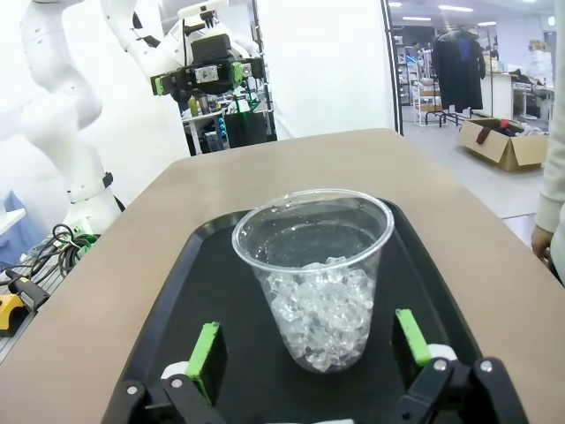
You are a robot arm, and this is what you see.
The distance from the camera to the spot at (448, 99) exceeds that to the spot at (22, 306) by 329.9 centimeters.
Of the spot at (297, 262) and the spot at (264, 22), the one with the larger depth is the spot at (264, 22).
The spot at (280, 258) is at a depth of 21.1 centimeters.
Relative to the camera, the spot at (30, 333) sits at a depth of 27.4 centimeters.
